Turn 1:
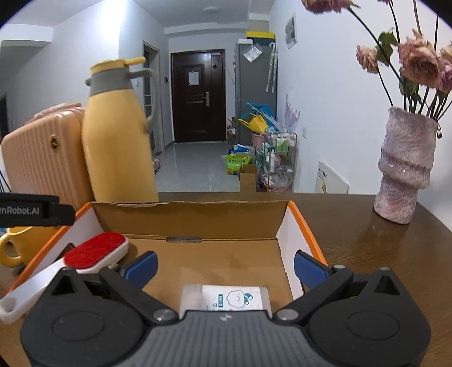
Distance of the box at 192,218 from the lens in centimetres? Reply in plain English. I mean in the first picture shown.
From the lens, the box at 192,218 is about 31.3 cm away.
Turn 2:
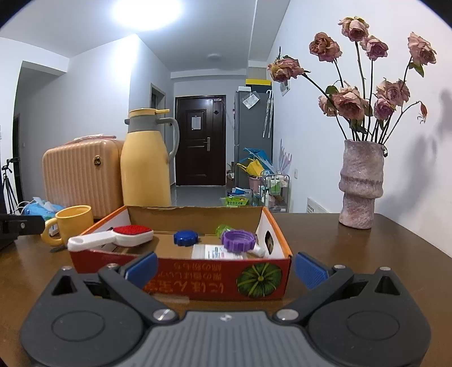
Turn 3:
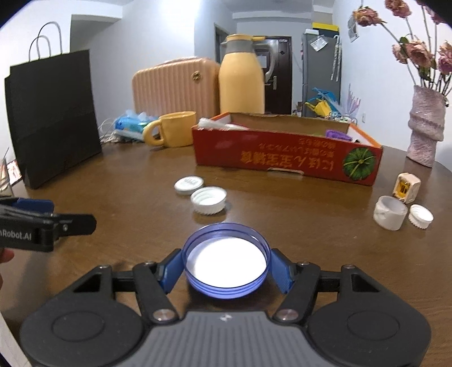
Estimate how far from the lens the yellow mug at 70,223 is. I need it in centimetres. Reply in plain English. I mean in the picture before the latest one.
The range from the camera to the yellow mug at 70,223 is 36.1 cm.
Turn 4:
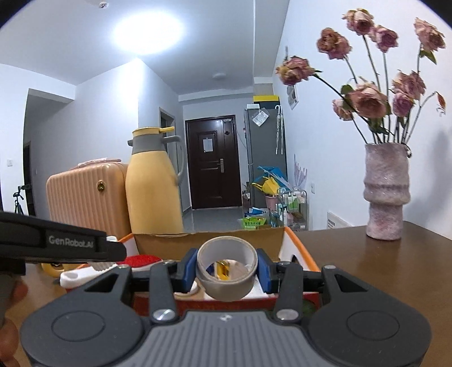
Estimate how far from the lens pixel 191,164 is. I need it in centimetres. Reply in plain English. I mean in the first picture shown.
The distance between the lens and pixel 191,164 is 327.4 cm.
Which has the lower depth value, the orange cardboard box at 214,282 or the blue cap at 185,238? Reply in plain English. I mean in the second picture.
Between the blue cap at 185,238 and the orange cardboard box at 214,282, the nearer to the camera turns out to be the orange cardboard box.
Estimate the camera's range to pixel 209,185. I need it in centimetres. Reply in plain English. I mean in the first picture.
The camera depth at pixel 209,185 is 255.1 cm.
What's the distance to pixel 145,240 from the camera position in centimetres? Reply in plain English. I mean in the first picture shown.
Relative to the camera, pixel 145,240 sits at a depth of 32.8 cm.
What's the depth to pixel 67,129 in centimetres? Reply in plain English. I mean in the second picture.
Along the camera's viewing axis, pixel 67,129 is 244.1 cm out.
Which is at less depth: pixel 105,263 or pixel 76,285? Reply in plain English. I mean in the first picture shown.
Between pixel 76,285 and pixel 105,263, the nearer to the camera turns out to be pixel 76,285.
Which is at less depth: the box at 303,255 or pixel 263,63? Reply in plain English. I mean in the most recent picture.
When the box at 303,255 and pixel 263,63 are compared by distance to the camera, the closer is the box at 303,255.
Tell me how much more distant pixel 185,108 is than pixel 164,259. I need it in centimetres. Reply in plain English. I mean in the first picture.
The depth gap between pixel 164,259 and the farther pixel 185,108 is 392.1 cm.
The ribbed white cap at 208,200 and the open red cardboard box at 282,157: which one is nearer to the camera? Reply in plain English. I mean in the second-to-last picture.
Comparing the ribbed white cap at 208,200 with the open red cardboard box at 282,157, the nearer to the camera is the ribbed white cap.
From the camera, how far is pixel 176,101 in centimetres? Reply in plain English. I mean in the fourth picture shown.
Pixel 176,101 sits 416.8 cm from the camera.
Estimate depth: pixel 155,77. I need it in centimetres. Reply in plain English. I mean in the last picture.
Pixel 155,77 appears at a camera distance of 299.9 cm.
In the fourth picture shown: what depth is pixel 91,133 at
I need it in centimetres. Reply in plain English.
Along the camera's viewing axis, pixel 91,133 is 260.4 cm out.
